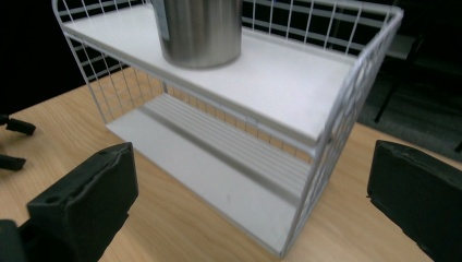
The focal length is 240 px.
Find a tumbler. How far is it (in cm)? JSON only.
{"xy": [198, 30], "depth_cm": 21.0}
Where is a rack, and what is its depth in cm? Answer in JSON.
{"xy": [283, 76], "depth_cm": 22.6}
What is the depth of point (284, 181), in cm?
37.0
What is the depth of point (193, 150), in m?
0.418
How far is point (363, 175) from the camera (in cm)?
39.3
